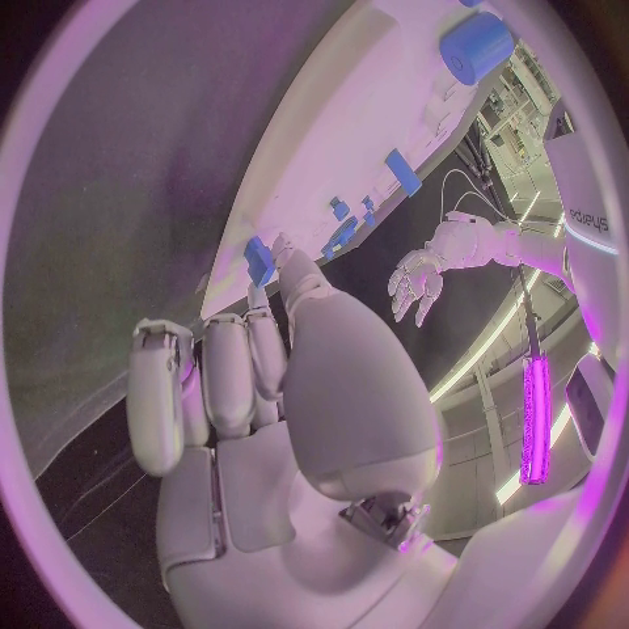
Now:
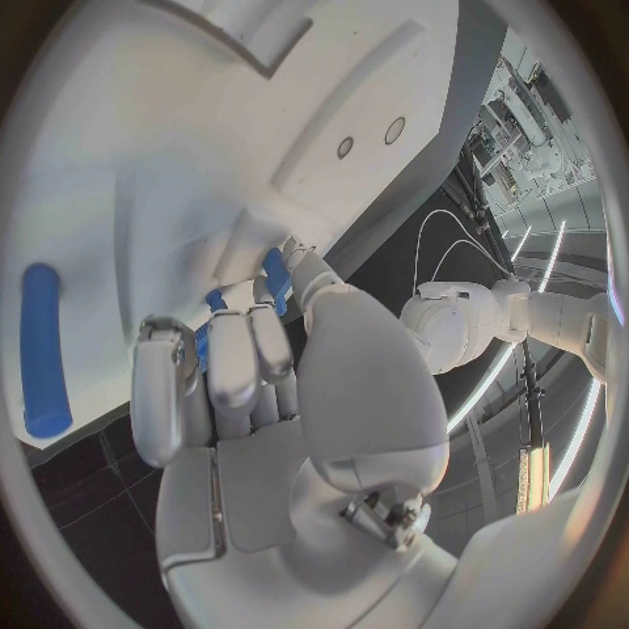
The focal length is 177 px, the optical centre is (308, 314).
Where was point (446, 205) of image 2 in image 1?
[458, 165]
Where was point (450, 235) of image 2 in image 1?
[461, 189]
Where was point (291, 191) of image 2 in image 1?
[410, 158]
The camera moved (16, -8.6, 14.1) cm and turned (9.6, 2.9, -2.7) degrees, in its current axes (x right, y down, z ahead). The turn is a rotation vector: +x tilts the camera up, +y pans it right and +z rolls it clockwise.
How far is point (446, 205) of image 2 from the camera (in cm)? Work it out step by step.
Match in image 1: (458, 165)
Lens distortion: too large to triangulate
Estimated depth ≈ 47.1 cm
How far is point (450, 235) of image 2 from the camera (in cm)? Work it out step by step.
Match in image 1: (461, 189)
Lens distortion: too large to triangulate
Estimated depth ≈ 48.3 cm
